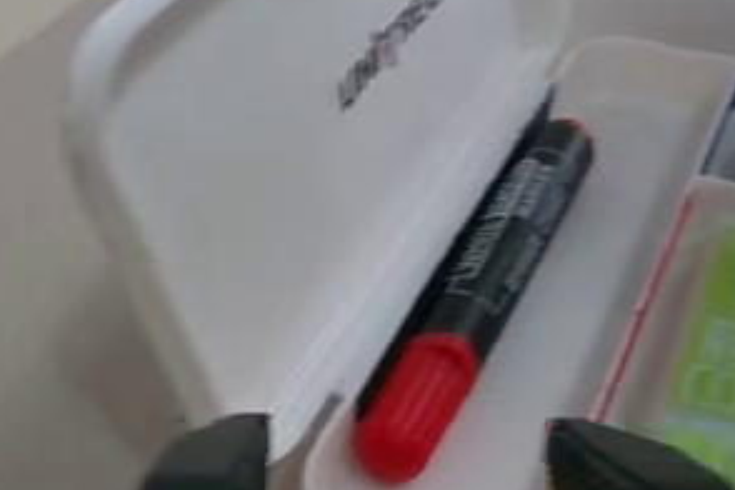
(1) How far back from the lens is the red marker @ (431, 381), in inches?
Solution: Somewhere near 7.9 inches.
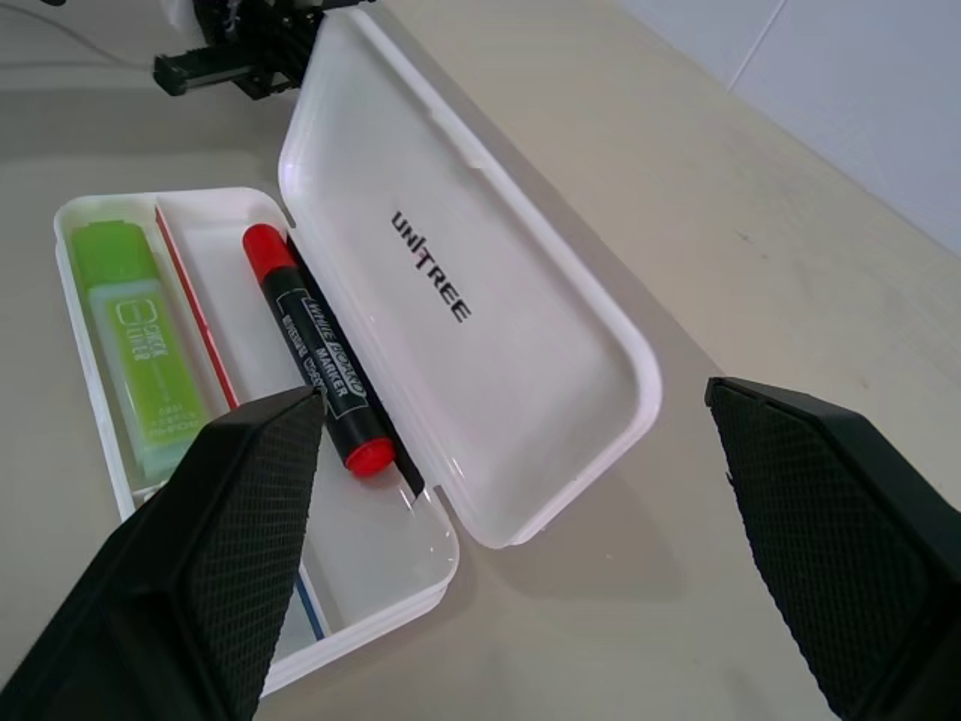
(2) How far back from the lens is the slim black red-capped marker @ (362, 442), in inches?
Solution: Somewhere near 7.7 inches.
